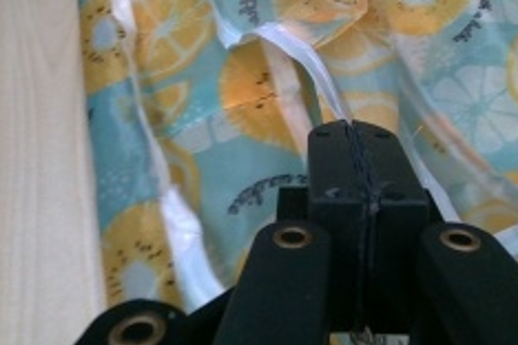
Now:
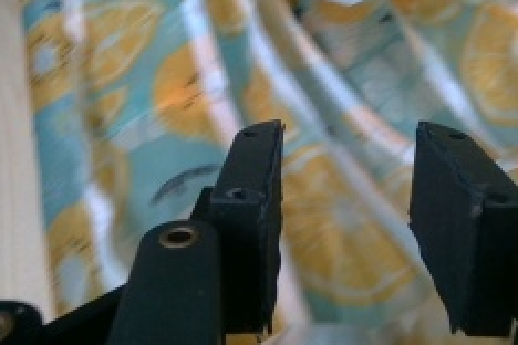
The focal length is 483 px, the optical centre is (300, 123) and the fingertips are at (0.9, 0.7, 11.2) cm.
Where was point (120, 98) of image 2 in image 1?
[182, 93]
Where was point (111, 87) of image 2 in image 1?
[170, 80]
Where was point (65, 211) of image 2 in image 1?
[127, 210]
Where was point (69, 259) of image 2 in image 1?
[135, 266]
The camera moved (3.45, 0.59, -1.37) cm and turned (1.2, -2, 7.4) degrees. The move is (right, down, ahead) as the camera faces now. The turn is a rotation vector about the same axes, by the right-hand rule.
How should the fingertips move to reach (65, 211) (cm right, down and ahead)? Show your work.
In image 1: (127, 210)
Lens distortion: small
Corrected for the turn = (127, 210) rotated by (-1.2, 2, -7.4) degrees = (158, 240)
Parallax in x = 158 - 65 = 93 px
Pixels from centre = 158 - 300 = -142 px
Depth = (focal length · move right - pixels from centre · move ahead) / parallax = (483 · 3.45 - (-142) · (-1.37)) / 93 = (1666.35 - 194.54) / 93 = 1471.81 / 93 = 15.8 cm
Right of the camera = (x - centre x) · depth / focal length = (65 - 300) · 15.8 / 483 = -7.7 cm
Down from the camera = (y - centre y) · depth / focal length = (211 - 123) · 15.8 / 483 = 2.9 cm
Offset = (right, down, depth) - fingertips = (-7.7, 2.9, 15.8) - (0.9, 0.7, 11.2) = (-8.6, 2.2, 4.6) cm
Would the fingertips close on that exact spot? no
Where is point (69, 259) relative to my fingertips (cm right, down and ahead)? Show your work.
In image 1: (135, 266)
Lens distortion: small
Corrected for the turn = (135, 266) rotated by (-1.2, 2, -7.4) degrees = (173, 294)
Parallax in x = 173 - 69 = 104 px
Pixels from centre = 173 - 300 = -127 px
Depth = (focal length · move right - pixels from centre · move ahead) / parallax = (483 · 3.45 - (-127) · (-1.37)) / 104 = (1666.35 - 173.99) / 104 = 1492.36 / 104 = 14.3 cm
Right of the camera = (x - centre x) · depth / focal length = (69 - 300) · 14.3 / 483 = -6.8 cm
Down from the camera = (y - centre y) · depth / focal length = (259 - 123) · 14.3 / 483 = 4.0 cm
Offset = (right, down, depth) - fingertips = (-6.8, 4.0, 14.3) - (0.9, 0.7, 11.2) = (-7.7, 3.3, 3.1) cm
Would the fingertips close on that exact spot? no
